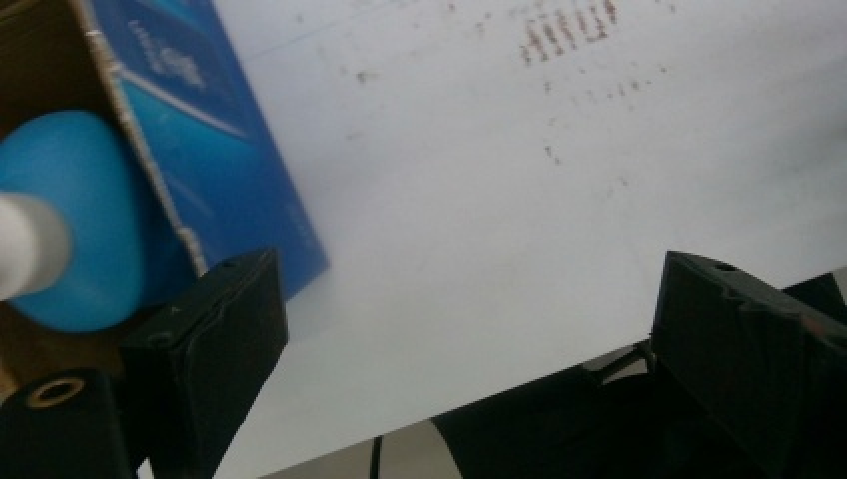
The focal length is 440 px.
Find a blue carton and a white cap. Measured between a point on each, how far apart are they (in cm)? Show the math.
Blue carton: at (214, 150), depth: about 20.8 cm
White cap: at (24, 244), depth: about 12.7 cm
Difference across the image: about 4.7 cm
Depth difference = 20.8 - 12.7 = 8.1 cm
Straight-line distance = sqrt(difference across the image^2 + depth difference^2) = sqrt(4.7^2 + 8.1^2) = 9.4 cm
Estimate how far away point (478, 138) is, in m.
0.314
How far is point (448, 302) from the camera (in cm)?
33.0
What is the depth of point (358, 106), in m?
0.310
